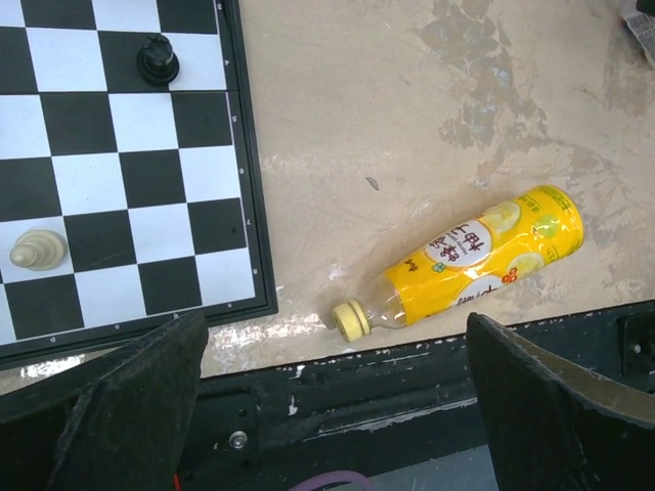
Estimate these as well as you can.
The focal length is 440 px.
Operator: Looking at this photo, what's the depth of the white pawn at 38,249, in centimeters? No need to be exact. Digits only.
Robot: 25
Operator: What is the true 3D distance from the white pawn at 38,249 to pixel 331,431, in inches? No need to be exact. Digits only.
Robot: 10
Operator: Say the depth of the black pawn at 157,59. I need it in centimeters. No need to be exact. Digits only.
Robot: 25
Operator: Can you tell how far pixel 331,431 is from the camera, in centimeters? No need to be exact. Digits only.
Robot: 36
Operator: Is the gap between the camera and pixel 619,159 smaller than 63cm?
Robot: Yep
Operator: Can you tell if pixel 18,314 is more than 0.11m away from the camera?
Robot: Yep
